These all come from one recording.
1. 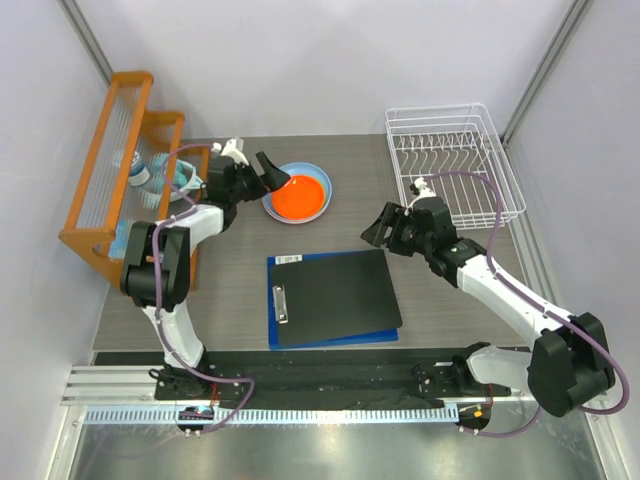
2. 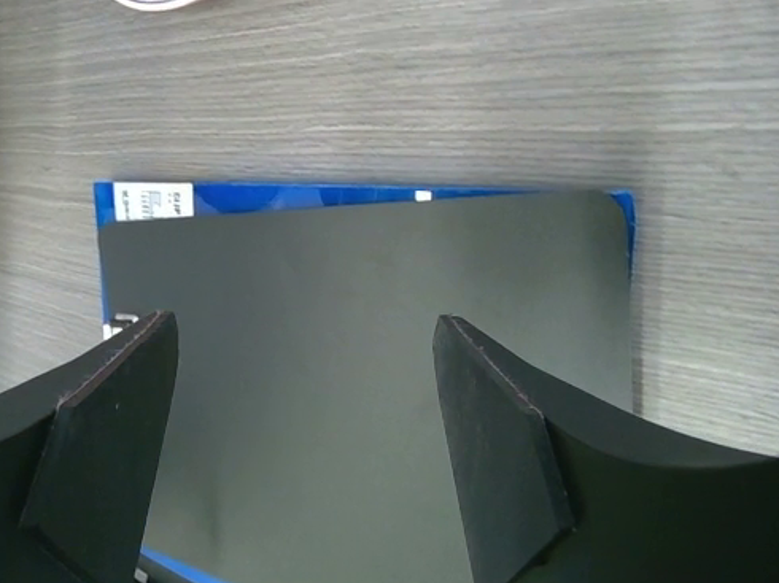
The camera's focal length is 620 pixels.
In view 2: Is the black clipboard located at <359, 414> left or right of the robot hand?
right
